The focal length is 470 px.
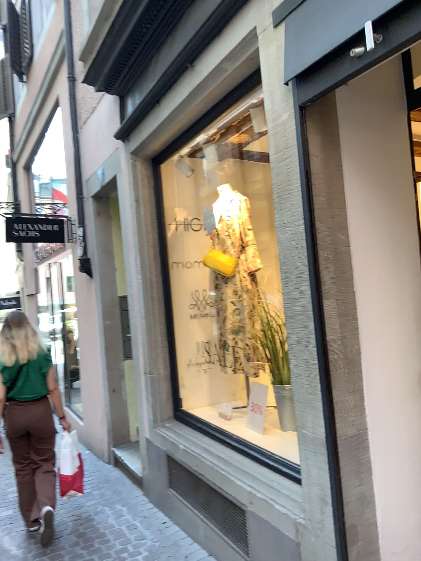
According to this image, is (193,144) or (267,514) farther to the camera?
(193,144)

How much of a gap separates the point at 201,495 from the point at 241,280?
4.65 ft

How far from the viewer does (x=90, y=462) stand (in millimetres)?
4758

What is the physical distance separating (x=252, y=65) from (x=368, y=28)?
839 millimetres

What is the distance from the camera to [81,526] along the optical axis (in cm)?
342

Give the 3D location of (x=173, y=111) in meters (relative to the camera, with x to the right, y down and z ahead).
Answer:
(-0.23, -1.01, 2.83)

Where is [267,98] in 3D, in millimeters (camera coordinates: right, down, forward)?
(230, -738, 1915)

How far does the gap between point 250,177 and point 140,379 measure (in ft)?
6.93

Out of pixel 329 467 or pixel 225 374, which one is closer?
pixel 329 467

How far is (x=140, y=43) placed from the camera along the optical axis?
9.95 ft

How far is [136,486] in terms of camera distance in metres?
4.00

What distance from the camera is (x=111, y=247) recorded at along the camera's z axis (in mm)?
4848

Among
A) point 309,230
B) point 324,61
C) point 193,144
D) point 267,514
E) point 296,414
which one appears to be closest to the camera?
point 324,61

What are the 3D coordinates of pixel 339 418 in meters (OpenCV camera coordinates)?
(0.50, 0.54, 1.81)

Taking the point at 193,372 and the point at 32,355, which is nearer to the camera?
the point at 32,355

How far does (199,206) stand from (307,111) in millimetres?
1990

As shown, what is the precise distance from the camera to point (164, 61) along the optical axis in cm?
289

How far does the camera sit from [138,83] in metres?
3.29

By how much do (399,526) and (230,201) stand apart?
7.40ft

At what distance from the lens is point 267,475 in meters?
2.31

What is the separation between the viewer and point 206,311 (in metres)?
3.83

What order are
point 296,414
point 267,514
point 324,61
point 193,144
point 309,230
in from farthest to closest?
point 193,144, point 267,514, point 296,414, point 309,230, point 324,61

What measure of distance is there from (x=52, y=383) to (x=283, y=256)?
2.30 meters
